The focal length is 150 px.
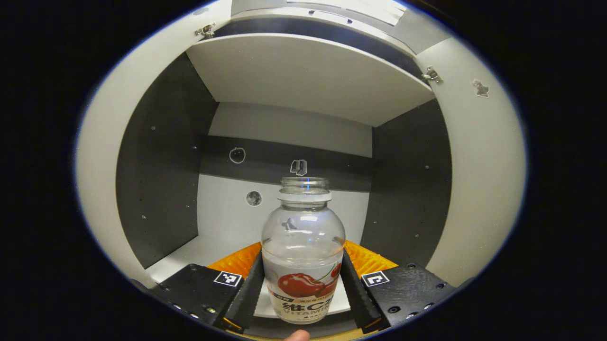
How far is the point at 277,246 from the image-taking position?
90 millimetres

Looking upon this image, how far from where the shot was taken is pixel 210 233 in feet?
1.041

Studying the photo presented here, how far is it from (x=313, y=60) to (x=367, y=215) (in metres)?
0.441

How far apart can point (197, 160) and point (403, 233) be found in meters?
0.494

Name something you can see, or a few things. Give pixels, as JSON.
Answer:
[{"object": "clear bottle", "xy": [303, 237]}]

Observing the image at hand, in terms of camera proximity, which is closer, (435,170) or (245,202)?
(435,170)

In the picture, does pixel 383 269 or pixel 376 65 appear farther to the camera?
pixel 376 65

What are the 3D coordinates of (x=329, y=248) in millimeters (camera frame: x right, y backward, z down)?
(15, -89, 56)

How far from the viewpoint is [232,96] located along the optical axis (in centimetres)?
30.3

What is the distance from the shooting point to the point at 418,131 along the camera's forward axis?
24.4 centimetres

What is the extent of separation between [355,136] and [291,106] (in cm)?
19.7

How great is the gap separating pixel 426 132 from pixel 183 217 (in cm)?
53.8

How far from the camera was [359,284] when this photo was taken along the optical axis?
6.4cm

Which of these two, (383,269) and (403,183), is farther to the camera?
(403,183)

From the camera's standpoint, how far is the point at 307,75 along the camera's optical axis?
0.743 ft

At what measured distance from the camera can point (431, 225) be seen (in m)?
0.180

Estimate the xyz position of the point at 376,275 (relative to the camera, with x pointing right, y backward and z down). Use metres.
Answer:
(0.042, -0.065, 0.070)

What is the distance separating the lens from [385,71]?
0.570 ft
